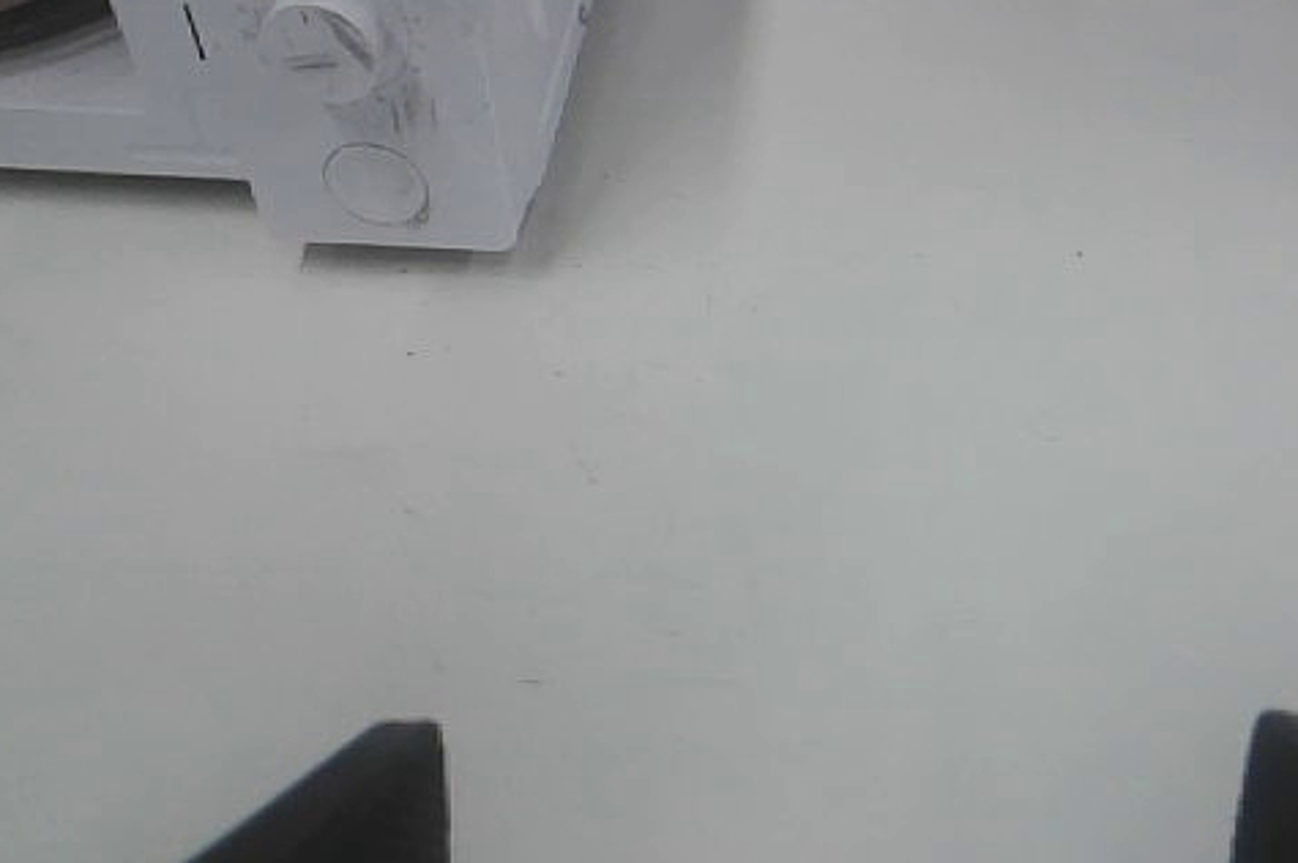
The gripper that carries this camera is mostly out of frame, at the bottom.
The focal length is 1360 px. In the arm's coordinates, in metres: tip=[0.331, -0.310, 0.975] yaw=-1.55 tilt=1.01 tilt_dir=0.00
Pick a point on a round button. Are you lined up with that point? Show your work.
Round button: at (381, 187)
Spot straight below the gripper: below the image
Gap right in the image ~ -0.153 m
Gap up in the image ~ 0.333 m
Image right, in the arm's axes = (cos(yaw), sin(yaw)) = (cos(-1.55), sin(-1.55)) = (0.021, -1.000)
Image up, in the arm's axes = (-sin(yaw), cos(yaw)) = (1.000, 0.021)
Move = gap right * image right + gap up * image up = -0.153 * (0.021, -1.000) + 0.333 * (1.000, 0.021) = (0.330, 0.160) m
Target = tip + move = (0.331, -0.310) + (0.330, 0.160) = (0.661, -0.150) m
Distance to move = sqrt(0.330**2 + 0.160**2) = 0.367 m
Lined up (within 0.02 m)? 0.367 >= 0.02, so no
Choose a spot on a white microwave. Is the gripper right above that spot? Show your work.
White microwave: at (332, 34)
Spot straight below the gripper: below the image
Gap right in the image ~ -0.150 m
Gap up in the image ~ 0.321 m
Image right, in the arm's axes = (cos(yaw), sin(yaw)) = (cos(-1.55), sin(-1.55)) = (0.021, -1.000)
Image up, in the arm's axes = (-sin(yaw), cos(yaw)) = (1.000, 0.021)
Move = gap right * image right + gap up * image up = -0.150 * (0.021, -1.000) + 0.321 * (1.000, 0.021) = (0.318, 0.157) m
Target = tip + move = (0.331, -0.310) + (0.318, 0.157) = (0.649, -0.153) m
Distance to move = sqrt(0.318**2 + 0.157**2) = 0.355 m
Lined up (within 0.02 m)? 0.355 >= 0.02, so no
